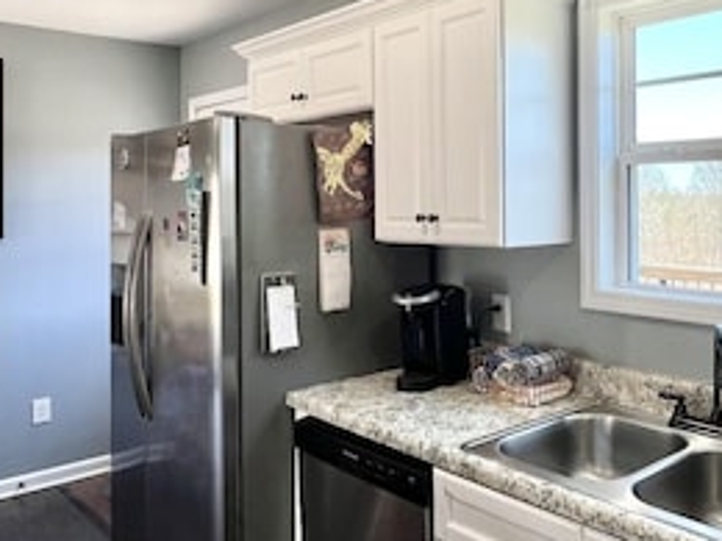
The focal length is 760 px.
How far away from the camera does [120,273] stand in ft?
9.80

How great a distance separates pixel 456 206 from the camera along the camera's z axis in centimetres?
224

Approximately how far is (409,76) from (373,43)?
0.24 meters

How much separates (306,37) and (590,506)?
2.05m

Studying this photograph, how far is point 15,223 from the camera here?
4373 mm

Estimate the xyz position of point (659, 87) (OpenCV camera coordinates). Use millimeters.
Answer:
(897, -549, 2100)

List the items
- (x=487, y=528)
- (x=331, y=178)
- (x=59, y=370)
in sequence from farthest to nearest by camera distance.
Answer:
(x=59, y=370) > (x=331, y=178) > (x=487, y=528)

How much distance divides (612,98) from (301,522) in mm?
1617

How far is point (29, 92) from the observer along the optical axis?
4.34 m

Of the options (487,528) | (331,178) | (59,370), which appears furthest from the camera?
(59,370)

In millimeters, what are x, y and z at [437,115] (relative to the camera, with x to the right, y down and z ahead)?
(248, -482, 2283)

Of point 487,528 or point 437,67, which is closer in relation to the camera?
point 487,528

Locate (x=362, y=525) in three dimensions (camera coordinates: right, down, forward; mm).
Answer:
(33, 689, 2216)

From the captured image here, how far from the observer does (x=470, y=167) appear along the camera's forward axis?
2176mm

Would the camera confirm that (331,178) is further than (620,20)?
Yes

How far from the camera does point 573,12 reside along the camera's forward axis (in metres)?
2.20

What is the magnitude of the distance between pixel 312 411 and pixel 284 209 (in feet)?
2.04

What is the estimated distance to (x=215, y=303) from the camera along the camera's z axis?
7.80 ft

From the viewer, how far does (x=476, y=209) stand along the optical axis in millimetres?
2170

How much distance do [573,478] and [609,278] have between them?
2.52 ft

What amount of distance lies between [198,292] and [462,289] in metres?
0.81

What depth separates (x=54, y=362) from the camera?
454cm

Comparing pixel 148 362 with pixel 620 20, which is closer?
pixel 620 20
